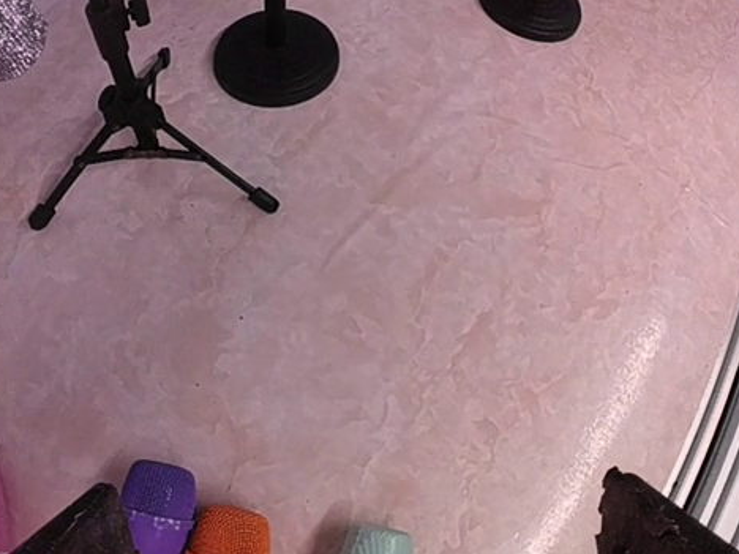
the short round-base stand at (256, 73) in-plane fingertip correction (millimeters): 84 left and 17 up
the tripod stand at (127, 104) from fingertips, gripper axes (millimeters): 155 left, 17 up and 288 forward
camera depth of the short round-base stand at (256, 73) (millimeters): 444
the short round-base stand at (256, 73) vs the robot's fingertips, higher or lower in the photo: higher
